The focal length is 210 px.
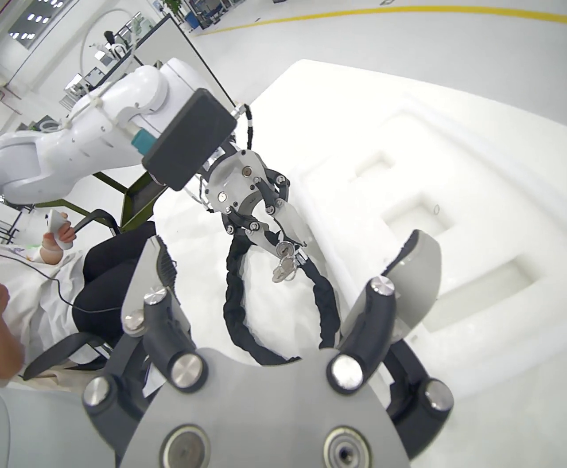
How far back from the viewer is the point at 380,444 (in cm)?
4.3

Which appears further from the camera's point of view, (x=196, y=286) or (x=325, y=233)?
(x=196, y=286)

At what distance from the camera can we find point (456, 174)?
0.695 ft

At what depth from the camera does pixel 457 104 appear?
26.4 cm

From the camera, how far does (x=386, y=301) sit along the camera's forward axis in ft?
0.256

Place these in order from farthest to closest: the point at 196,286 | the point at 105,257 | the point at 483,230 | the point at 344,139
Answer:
1. the point at 105,257
2. the point at 196,286
3. the point at 344,139
4. the point at 483,230

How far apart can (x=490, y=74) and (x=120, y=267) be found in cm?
168.9

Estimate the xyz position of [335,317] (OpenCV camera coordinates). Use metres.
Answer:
(0.065, 0.101, 0.230)

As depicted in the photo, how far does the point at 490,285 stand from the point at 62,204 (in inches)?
48.61

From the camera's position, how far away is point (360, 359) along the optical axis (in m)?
0.063

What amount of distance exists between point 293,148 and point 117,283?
60.2 centimetres

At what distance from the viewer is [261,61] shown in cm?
219.3

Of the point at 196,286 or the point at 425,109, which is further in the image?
the point at 196,286

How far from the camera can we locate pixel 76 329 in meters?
0.567

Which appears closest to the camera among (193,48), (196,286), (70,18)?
(196,286)

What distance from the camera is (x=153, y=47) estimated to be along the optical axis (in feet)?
4.360

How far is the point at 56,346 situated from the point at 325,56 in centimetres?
219.4

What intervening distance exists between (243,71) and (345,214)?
274.9cm

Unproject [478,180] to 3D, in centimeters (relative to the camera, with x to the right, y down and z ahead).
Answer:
(20.4, -4.6, 19.8)

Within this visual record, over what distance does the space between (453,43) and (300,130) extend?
4.568ft

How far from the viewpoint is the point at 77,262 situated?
2.203ft

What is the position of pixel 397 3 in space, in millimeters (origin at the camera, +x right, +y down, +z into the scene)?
(951, -1730, 1452)

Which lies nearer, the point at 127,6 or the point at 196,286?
the point at 196,286
